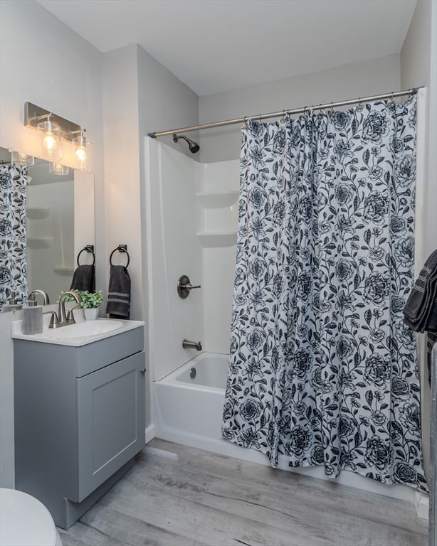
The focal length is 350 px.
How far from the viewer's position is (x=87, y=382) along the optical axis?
1.70 m

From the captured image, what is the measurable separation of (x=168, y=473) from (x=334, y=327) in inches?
51.8

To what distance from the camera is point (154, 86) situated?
2.45 metres

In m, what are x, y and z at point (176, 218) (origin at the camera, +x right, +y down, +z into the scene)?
(-0.33, -0.42, 2.67)

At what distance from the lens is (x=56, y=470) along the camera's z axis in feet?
5.59

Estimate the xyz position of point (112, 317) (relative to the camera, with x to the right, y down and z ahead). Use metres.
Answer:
(-0.70, 0.29, 2.30)

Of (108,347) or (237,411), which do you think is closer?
(108,347)

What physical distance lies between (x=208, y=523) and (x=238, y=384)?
0.73 meters

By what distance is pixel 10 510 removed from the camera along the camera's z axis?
3.90ft

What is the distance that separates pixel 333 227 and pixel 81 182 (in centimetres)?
156

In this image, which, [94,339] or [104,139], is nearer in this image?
[94,339]

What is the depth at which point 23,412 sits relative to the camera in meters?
1.79

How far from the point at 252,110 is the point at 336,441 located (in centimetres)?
252

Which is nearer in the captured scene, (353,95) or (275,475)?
(275,475)

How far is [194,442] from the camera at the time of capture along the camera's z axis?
2352 millimetres

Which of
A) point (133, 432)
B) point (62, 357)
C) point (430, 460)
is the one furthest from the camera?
point (133, 432)

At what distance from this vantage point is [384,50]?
7.88ft

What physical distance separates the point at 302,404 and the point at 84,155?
6.62ft

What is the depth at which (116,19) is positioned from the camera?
80.5 inches

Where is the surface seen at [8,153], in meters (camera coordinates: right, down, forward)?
(-1.07, -0.61, 1.77)

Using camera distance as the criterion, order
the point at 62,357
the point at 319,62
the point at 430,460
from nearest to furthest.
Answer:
the point at 430,460
the point at 62,357
the point at 319,62

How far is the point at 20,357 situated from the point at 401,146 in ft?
7.49

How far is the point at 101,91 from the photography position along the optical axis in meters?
2.37
